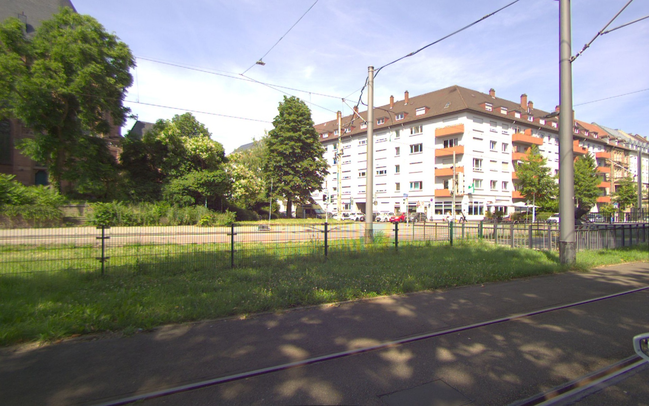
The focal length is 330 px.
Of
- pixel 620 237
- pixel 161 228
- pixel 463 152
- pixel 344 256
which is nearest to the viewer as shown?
pixel 344 256

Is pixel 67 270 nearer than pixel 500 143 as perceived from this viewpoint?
Yes

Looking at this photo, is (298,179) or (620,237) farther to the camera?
(298,179)

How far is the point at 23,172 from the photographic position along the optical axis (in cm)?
3592

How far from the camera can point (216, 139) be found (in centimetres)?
3486

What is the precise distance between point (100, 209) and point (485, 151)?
4831 cm

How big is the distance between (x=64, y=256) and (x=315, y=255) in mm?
7761

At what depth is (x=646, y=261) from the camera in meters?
9.65

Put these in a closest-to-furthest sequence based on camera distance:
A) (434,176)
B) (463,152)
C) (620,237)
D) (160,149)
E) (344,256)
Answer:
1. (344,256)
2. (620,237)
3. (160,149)
4. (463,152)
5. (434,176)

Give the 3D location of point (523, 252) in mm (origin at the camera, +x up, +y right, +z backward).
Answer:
(-1377, 5960, -10104)

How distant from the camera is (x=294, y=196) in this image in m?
42.9

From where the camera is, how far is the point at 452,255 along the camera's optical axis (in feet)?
30.0

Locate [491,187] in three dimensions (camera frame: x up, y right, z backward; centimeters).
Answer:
(262, 2490, -5034)

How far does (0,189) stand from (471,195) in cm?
4986

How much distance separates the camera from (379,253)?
32.2ft

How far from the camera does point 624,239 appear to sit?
13.1 metres

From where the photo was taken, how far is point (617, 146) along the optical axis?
73276 millimetres

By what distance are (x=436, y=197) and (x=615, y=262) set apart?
4168cm

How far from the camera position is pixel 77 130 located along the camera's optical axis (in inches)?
1091

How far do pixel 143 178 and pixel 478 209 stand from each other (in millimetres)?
44428

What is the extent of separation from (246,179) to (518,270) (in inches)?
1134

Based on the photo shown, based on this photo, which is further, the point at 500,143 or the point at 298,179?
the point at 500,143

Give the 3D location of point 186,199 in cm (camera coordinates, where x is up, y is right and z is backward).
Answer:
(58, -1361, -3221)
